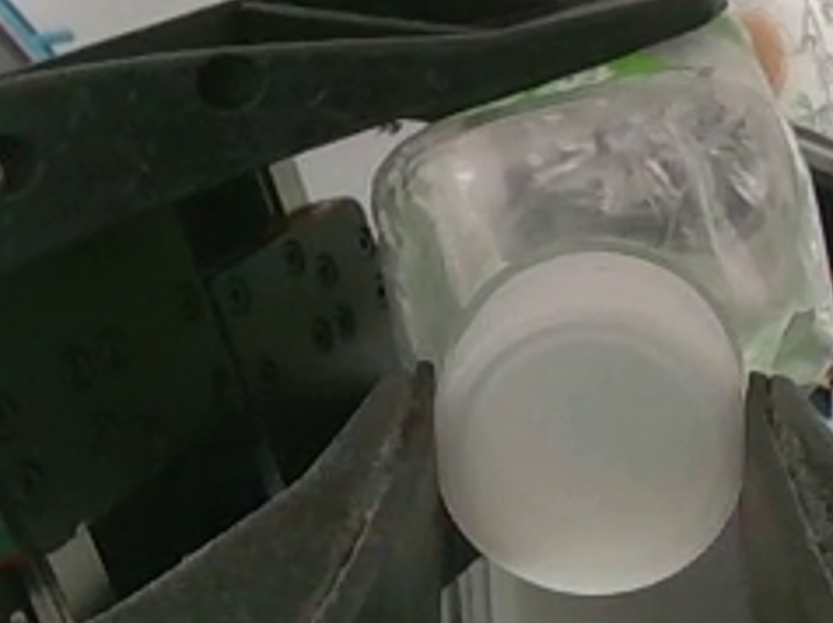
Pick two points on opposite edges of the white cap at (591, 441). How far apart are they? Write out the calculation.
True span ≈ 3.5 cm
Endpoints: (591, 253), (591, 593)
Span in pixels = 593 - 253 = 340 px
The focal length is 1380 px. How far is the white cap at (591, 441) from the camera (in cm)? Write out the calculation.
Distance = focal length × true span / span in pixels = 1380 × 3.5 / 340 = 14.2 cm
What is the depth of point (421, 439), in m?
0.121
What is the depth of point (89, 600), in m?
0.191
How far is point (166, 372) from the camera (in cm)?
20.5
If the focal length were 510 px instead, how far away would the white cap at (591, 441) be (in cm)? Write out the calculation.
Distance = focal length × true span / span in pixels = 510 × 3.5 / 340 = 5.2 cm
